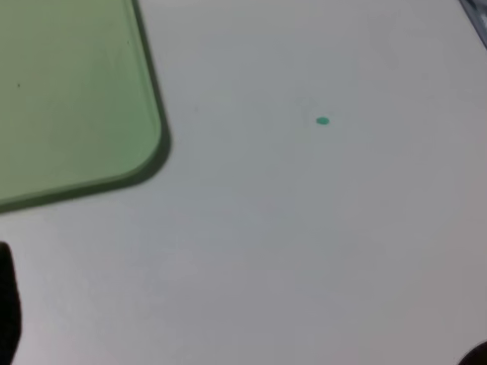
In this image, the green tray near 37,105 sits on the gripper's left.
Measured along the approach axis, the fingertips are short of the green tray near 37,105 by 26.3 centimeters.
